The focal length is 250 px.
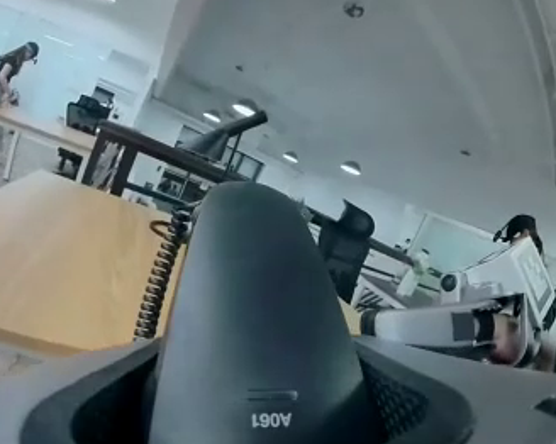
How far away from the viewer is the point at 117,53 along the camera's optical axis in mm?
4003

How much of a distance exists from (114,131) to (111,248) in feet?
2.28

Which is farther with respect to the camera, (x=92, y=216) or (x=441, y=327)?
(x=92, y=216)

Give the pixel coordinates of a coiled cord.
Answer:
(158, 277)

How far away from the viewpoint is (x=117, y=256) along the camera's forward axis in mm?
504

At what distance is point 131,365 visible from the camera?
0.228 feet

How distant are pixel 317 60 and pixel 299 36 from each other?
0.50 metres

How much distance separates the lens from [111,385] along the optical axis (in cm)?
5.7

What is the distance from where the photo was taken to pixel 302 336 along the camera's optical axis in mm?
80

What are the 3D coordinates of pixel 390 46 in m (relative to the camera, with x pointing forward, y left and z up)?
(2.719, -1.455, 2.156)

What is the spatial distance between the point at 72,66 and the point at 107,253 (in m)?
5.63

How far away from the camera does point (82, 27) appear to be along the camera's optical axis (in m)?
3.36

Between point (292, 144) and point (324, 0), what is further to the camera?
point (292, 144)

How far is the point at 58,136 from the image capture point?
1.36m

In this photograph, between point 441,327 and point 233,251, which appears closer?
point 233,251

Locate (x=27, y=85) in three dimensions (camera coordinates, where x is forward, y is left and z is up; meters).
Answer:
(3.132, 4.669, 2.616)

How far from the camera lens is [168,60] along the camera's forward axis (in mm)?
3110

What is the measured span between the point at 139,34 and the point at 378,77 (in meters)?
4.56
